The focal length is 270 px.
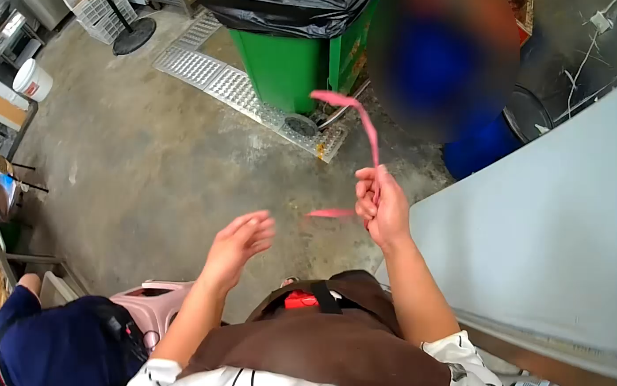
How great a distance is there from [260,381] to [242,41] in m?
1.136

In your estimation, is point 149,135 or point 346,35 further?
point 149,135

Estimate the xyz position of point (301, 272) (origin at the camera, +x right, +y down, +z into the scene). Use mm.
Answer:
(-34, 399, 1330)

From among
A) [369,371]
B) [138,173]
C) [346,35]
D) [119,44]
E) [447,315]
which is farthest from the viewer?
[119,44]

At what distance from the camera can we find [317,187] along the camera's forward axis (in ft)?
4.763

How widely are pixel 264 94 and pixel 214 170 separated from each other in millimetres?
502

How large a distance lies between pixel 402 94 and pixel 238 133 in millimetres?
970

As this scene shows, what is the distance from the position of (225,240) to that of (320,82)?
2.859 feet

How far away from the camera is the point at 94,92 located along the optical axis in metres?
1.557

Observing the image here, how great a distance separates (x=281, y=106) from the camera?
4.824ft

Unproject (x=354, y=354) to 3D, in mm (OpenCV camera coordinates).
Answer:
(44, 148, 219)

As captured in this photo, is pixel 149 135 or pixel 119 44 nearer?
pixel 149 135

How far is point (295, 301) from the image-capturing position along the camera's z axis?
512 millimetres

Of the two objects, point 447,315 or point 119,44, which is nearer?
point 447,315

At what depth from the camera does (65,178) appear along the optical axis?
137.3 centimetres

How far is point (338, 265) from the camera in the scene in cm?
137.7

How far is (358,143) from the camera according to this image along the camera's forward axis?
61.46 inches

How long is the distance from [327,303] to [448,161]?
137.7 cm

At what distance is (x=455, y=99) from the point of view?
1274 millimetres

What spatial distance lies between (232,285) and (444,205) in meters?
0.800

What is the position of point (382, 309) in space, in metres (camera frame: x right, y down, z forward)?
(0.161, 0.248, 0.534)

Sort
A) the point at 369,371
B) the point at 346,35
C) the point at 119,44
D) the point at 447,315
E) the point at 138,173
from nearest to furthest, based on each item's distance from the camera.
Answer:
1. the point at 369,371
2. the point at 447,315
3. the point at 346,35
4. the point at 138,173
5. the point at 119,44

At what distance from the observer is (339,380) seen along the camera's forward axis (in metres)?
0.191
